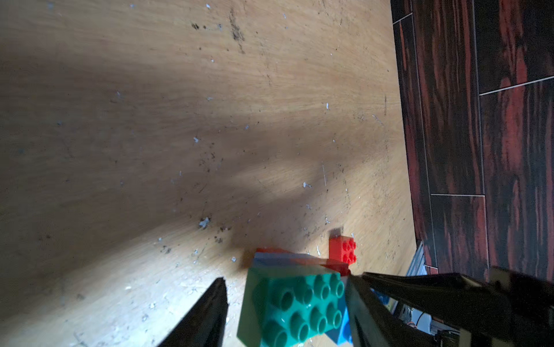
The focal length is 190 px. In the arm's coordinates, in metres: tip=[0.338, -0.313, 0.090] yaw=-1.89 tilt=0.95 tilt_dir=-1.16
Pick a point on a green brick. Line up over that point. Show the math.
Green brick: pixel (287, 302)
Spot straight below the gripper: (211, 254)
Error right in the picture ≈ 0.004 m
Error up in the picture ≈ -0.008 m
Picture right, in the arm's axes = (cos(yaw), sin(yaw)) = (cos(-1.89), sin(-1.89)) = (-0.314, -0.949)
Picture up, in the arm's axes = (-sin(yaw), cos(yaw)) = (0.949, -0.314)
Move = error right × picture right + error up × picture up = 0.004 × (-0.314, -0.949) + (-0.008) × (0.949, -0.314) = (-0.009, -0.001) m
New position = tip + move = (0.338, -0.313) + (-0.009, -0.001) = (0.329, -0.314) m
Length of the move = √((-0.009)² + (-0.001)²) = 0.009 m
Already lined up (within 0.02 m)? 0.009 < 0.02, so yes
